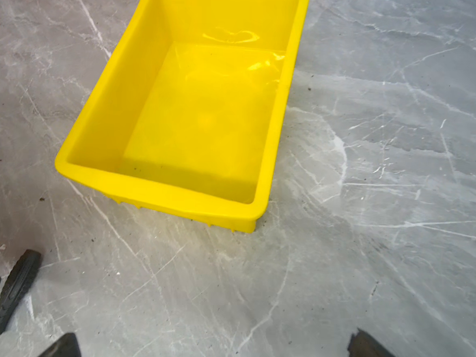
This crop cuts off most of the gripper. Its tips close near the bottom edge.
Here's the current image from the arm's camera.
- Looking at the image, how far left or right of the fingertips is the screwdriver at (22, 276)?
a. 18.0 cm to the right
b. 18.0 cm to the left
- b
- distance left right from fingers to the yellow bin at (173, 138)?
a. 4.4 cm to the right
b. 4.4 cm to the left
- b
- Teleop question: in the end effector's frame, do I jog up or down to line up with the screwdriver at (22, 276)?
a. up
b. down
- b
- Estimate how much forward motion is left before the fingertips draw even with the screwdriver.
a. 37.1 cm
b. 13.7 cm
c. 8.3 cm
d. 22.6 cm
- b
